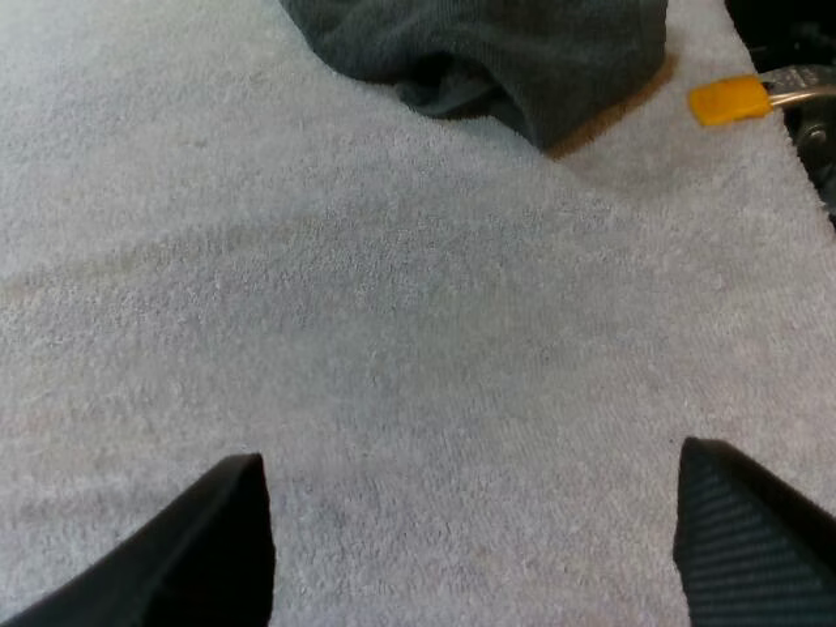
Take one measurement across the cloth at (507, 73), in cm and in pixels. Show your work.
Physical size ≈ 17.3 cm
Edges: (345, 73), (653, 73)
Size in the image = 653 - 345 = 308 px
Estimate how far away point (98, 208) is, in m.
0.432
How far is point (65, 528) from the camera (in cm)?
31.5
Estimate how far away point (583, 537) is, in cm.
27.8
